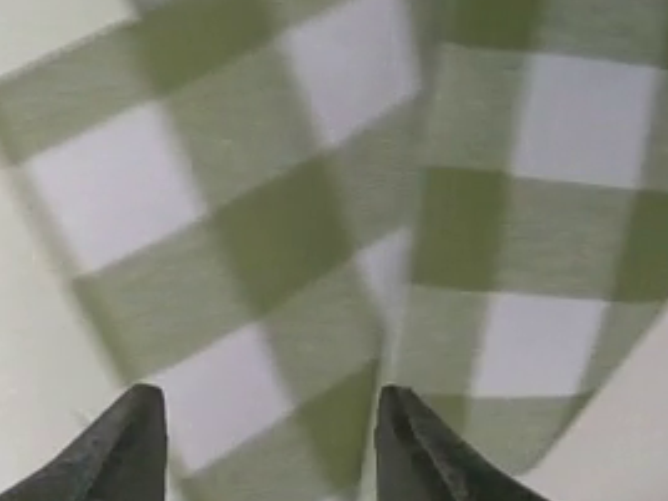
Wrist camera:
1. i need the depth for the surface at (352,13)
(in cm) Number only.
19
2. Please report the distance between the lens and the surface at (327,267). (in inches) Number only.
8
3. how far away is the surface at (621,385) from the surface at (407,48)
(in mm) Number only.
166
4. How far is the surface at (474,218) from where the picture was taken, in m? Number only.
0.21
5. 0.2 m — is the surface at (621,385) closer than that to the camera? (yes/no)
no
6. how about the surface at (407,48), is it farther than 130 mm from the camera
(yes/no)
yes
